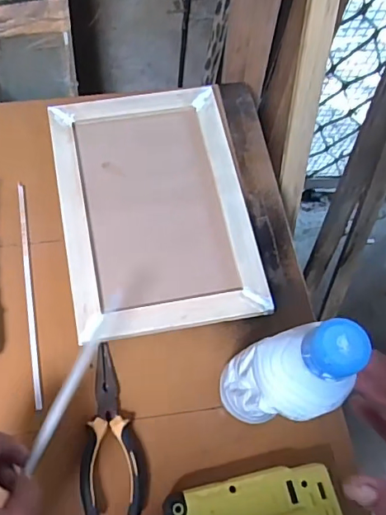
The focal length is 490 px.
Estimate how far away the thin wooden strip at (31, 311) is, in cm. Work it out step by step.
Opposite edges: (21, 183), (40, 411)
Physical size ≈ 24.7 cm
Size in the image = √((40 − 21)² + (411 − 183)²) = 229 px
Distance from the camera = focal length × physical size / size in the image = 490 × 24.7 / 229 = 52.9 cm
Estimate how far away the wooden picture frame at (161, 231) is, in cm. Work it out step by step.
Opposite edges: (145, 94), (177, 329)
Physical size ≈ 27.3 cm
Size in the image = √((177 − 145)² + (329 − 94)²) = 237 px
Distance from the camera = focal length × physical size / size in the image = 490 × 27.3 / 237 = 56.4 cm
